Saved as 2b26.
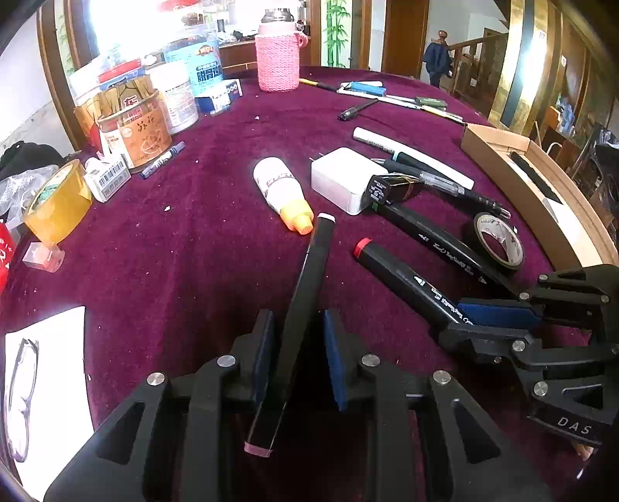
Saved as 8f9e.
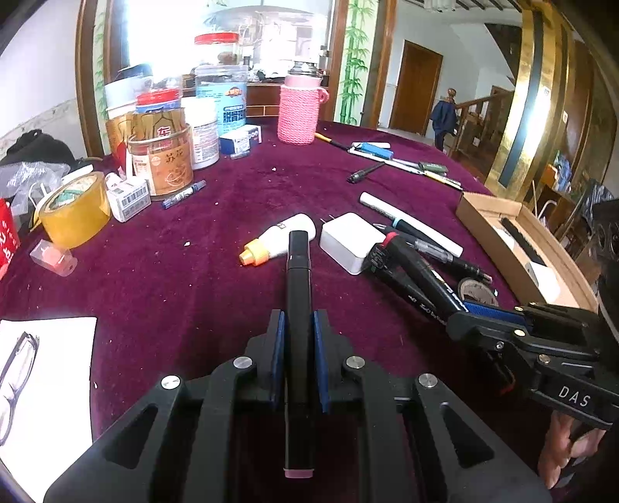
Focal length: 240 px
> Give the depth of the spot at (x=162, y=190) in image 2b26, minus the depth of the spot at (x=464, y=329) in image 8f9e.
91 mm
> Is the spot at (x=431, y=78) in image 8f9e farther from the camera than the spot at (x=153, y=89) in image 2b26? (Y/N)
Y
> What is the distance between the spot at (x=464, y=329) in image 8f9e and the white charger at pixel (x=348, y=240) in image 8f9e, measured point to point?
~118 mm
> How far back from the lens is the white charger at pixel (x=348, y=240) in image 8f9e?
~198 mm
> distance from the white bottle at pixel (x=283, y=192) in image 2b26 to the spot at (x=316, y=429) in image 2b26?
~144 mm
